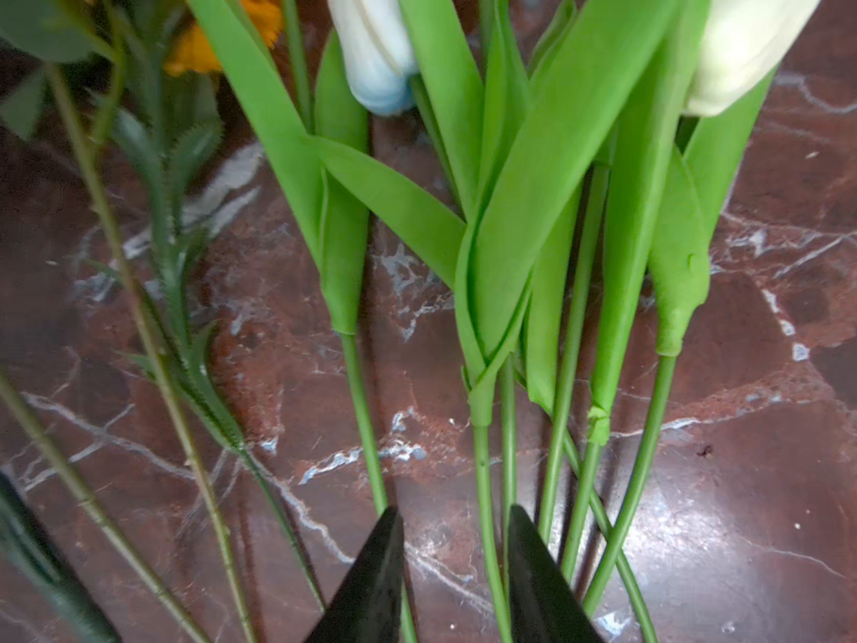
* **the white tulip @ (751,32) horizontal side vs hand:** Right.
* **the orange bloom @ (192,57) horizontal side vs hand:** Left.
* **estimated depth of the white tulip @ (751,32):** 7.8 cm.
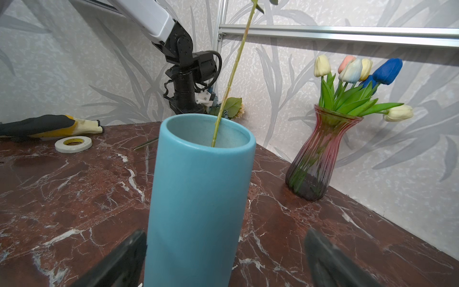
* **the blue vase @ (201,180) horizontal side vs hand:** Left.
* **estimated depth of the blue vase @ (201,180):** 9.6 cm.
